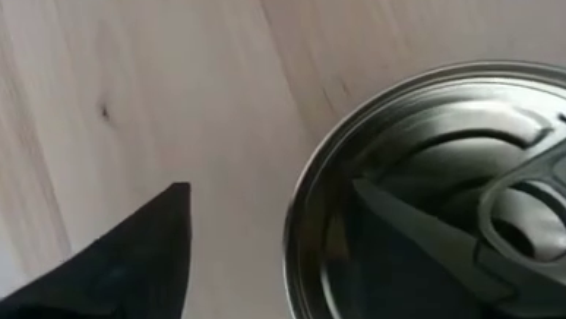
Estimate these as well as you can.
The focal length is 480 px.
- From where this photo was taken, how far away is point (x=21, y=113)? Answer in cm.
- 14.7 cm
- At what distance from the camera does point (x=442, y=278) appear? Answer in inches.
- 2.9 in
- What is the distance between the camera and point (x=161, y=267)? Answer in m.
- 0.075 m
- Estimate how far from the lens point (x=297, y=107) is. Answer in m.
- 0.135 m
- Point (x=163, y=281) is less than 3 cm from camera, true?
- nope
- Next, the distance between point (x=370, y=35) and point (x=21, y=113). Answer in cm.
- 11.3 cm
